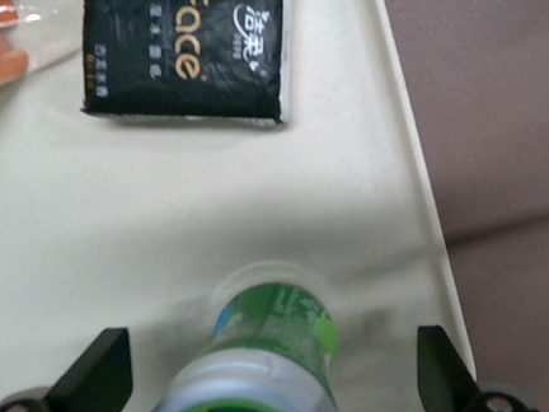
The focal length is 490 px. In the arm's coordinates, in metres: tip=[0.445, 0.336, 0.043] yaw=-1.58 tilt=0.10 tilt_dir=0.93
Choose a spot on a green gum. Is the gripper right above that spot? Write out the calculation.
Green gum: pixel (252, 392)
Spot straight below the gripper: (278, 331)
Offset right in the image ≈ -0.002 m
Offset up in the image ≈ -0.001 m
Image right, in the arm's axes = (cos(yaw), sin(yaw)) = (cos(-1.58), sin(-1.58)) = (-0.009, -1.000)
Image up, in the arm's axes = (-sin(yaw), cos(yaw)) = (1.000, -0.009)
Move = offset right × image right + offset up × image up = -0.002 × (-0.009, -1.000) + (-0.001) × (1.000, -0.009) = (-0.001, 0.002) m
New position = tip + move = (0.445, 0.336) + (-0.001, 0.002) = (0.444, 0.338) m
Distance to move = √((-0.001)² + 0.002²) = 0.002 m
Lined up (within 0.02 m)? 0.002 < 0.02, so yes
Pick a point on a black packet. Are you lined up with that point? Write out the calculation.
Black packet: pixel (186, 43)
Spot straight below the gripper: (278, 331)
Offset right in the image ≈ -0.032 m
Offset up in the image ≈ 0.095 m
Image right, in the arm's axes = (cos(yaw), sin(yaw)) = (cos(-1.58), sin(-1.58)) = (-0.009, -1.000)
Image up, in the arm's axes = (-sin(yaw), cos(yaw)) = (1.000, -0.009)
Move = offset right × image right + offset up × image up = -0.032 × (-0.009, -1.000) + 0.095 × (1.000, -0.009) = (0.095, 0.031) m
New position = tip + move = (0.445, 0.336) + (0.095, 0.031) = (0.540, 0.367) m
Distance to move = √(0.095² + 0.031²) = 0.100 m
Lined up (within 0.02 m)? 0.100 ≥ 0.02, so no
